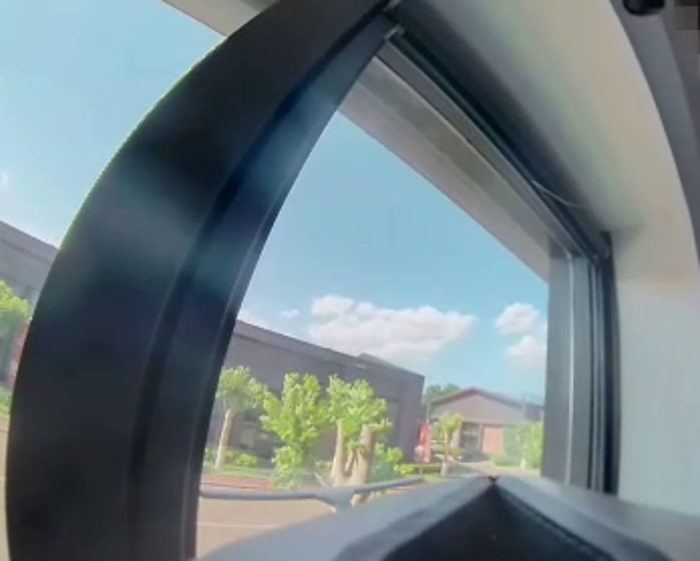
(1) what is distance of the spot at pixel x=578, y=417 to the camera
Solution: 20.8 inches
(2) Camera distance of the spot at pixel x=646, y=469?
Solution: 14.3 inches
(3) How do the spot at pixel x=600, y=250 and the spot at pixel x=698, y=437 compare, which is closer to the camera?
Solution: the spot at pixel x=698, y=437
